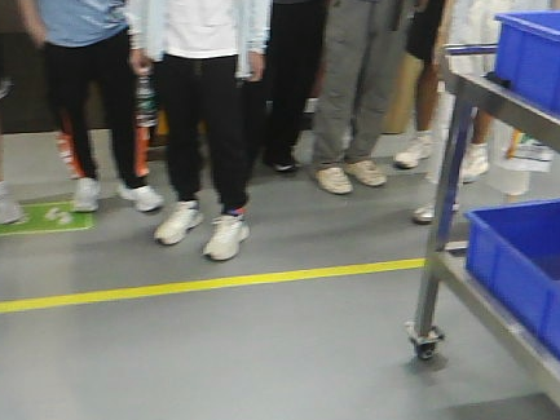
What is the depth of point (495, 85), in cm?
152.0
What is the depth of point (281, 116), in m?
3.094
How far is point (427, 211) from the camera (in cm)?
271.7
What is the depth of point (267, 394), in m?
1.834
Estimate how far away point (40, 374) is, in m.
1.928
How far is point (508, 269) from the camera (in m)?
1.538
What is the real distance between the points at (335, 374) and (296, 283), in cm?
46.9
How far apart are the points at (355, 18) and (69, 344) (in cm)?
169.4
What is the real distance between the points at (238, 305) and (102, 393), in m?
0.568
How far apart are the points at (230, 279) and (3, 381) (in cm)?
84.6
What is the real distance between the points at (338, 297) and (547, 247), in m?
0.719
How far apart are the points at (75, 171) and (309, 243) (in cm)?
108.3
